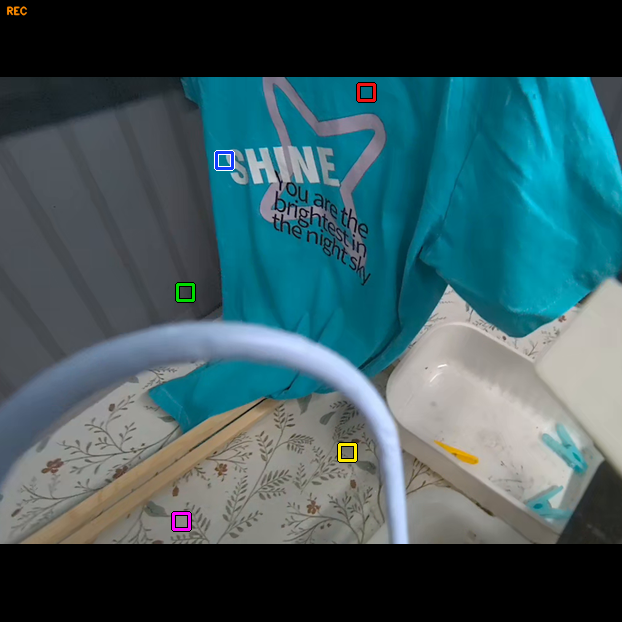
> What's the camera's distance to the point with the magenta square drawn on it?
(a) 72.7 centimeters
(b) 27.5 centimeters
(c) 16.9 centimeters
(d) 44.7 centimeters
d
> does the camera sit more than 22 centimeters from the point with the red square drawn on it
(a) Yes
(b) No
a
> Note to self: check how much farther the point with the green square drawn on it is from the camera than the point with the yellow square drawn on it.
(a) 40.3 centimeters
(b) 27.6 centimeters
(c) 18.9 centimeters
c
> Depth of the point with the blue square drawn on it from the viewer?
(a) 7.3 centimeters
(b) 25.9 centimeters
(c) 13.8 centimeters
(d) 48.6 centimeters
d
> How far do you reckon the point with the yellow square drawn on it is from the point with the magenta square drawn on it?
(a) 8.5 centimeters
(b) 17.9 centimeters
b
